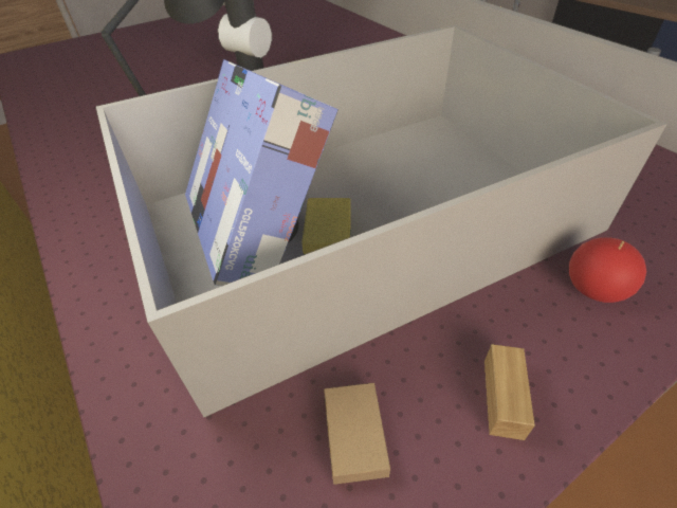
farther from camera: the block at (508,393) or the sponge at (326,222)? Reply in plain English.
I'd go with the sponge.
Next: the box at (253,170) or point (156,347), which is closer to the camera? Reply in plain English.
The nearer one is the box at (253,170).
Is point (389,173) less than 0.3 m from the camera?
no
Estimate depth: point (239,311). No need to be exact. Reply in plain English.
Its depth is about 0.37 m.
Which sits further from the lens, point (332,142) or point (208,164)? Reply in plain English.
point (332,142)
